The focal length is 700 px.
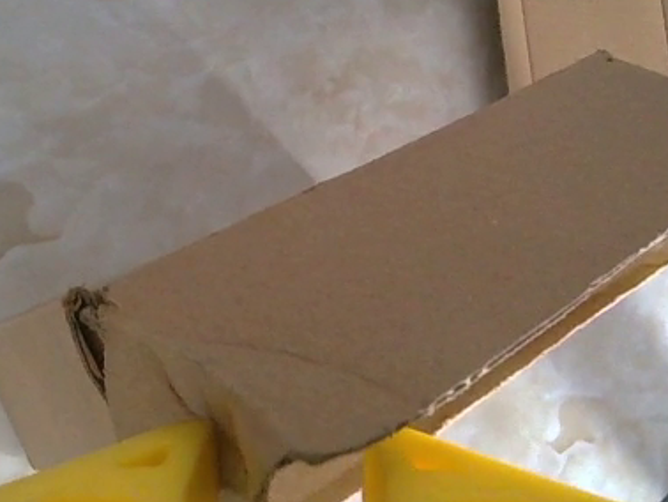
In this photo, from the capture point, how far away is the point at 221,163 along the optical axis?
283 millimetres

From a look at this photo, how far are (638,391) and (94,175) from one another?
33.1 centimetres

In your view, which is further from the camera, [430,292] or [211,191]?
[211,191]

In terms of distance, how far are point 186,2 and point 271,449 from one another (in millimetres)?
239

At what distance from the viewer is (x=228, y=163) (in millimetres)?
285

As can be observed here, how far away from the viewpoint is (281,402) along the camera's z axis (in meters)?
0.09

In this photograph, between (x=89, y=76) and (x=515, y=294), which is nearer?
(x=515, y=294)

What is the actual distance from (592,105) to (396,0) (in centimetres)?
20.9

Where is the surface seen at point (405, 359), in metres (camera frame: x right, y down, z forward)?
(0.010, 0.015, 0.096)

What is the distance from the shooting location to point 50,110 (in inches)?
9.68

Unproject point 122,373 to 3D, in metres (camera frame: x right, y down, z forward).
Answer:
(-0.033, 0.019, 0.107)

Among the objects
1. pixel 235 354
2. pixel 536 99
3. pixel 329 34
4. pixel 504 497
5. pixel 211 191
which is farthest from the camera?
pixel 329 34

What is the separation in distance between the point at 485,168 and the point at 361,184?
0.03m

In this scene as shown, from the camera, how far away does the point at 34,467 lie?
0.23 m

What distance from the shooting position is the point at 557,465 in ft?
1.23

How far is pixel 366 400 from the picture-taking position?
9.0 centimetres

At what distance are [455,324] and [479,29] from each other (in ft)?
1.02

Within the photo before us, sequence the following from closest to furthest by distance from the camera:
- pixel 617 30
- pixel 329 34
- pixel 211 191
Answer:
1. pixel 211 191
2. pixel 329 34
3. pixel 617 30

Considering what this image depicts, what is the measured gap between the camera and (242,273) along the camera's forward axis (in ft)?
0.37

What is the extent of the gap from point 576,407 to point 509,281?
1.004 feet

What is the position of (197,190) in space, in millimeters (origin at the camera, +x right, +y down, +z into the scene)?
(-55, -25, 276)

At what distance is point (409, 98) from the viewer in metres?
0.34

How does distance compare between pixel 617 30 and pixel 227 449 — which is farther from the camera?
pixel 617 30
